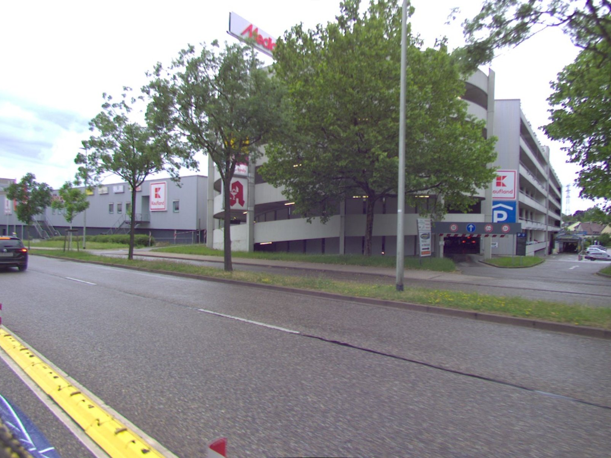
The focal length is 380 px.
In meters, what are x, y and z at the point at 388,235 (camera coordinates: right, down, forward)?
(5.84, 0.46, 26.67)

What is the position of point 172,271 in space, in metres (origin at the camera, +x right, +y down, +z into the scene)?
(-5.51, 1.71, 16.00)

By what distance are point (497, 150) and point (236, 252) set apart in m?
20.2

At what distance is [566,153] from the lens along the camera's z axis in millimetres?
18368

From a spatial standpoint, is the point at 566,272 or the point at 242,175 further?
the point at 242,175

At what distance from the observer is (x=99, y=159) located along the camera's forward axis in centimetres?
1942

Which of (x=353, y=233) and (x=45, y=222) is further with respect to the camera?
(x=45, y=222)

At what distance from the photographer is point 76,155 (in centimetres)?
1901

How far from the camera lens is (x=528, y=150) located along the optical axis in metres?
44.9

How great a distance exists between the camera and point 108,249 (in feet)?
137

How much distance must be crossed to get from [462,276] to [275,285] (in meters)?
7.91

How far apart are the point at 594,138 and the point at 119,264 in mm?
23105

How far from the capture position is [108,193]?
63757 millimetres

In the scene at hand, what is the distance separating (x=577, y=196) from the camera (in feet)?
52.2

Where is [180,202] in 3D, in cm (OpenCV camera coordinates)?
(-1690, -346, 5205)

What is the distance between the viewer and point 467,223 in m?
26.4

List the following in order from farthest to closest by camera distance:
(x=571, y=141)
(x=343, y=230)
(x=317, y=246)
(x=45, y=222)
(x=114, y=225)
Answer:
(x=45, y=222) > (x=114, y=225) > (x=317, y=246) > (x=343, y=230) > (x=571, y=141)

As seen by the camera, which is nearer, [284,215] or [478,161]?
[478,161]

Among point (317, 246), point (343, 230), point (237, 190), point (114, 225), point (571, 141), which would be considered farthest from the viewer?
point (114, 225)

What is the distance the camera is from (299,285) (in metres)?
11.3

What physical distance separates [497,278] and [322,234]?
14.2 meters

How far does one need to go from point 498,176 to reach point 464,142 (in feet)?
16.8

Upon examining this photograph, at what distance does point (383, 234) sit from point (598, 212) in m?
12.4
